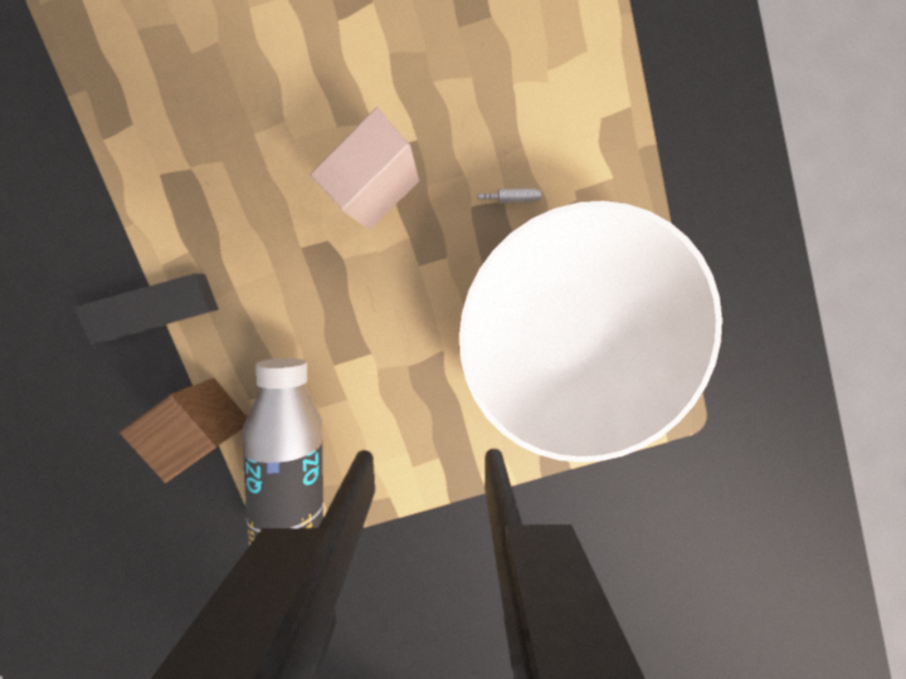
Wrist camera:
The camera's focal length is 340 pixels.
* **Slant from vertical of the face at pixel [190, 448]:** 90 deg
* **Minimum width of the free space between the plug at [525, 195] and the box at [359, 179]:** 4.1 cm
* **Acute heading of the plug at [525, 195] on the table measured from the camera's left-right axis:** 2 deg
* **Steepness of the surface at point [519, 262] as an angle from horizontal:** 52 deg
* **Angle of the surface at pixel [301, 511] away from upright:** 43 deg
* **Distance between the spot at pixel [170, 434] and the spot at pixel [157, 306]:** 8.7 cm
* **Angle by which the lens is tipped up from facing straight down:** 9 deg
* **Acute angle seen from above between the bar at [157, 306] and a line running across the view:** 15 deg
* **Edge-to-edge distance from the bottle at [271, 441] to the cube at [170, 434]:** 1.1 cm
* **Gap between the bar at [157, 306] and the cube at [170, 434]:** 4.5 cm
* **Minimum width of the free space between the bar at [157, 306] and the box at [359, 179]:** 11.1 cm
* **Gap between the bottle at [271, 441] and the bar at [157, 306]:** 5.2 cm
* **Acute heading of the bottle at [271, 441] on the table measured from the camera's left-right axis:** 87 deg
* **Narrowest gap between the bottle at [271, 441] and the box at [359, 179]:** 9.8 cm
